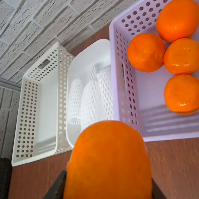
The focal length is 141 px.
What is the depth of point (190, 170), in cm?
22.9
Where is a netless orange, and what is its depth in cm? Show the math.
Position in the image: (108, 158)
Opposite edges: (66, 172), (151, 172)
Size in pixels = 151 - 66 = 85 px
True size ≈ 4.2 cm
Depth = focal length × true size / size in pixels = 141 × 4.2 / 85 = 7.0 cm
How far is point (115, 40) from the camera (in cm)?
30.9
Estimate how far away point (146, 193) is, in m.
0.064
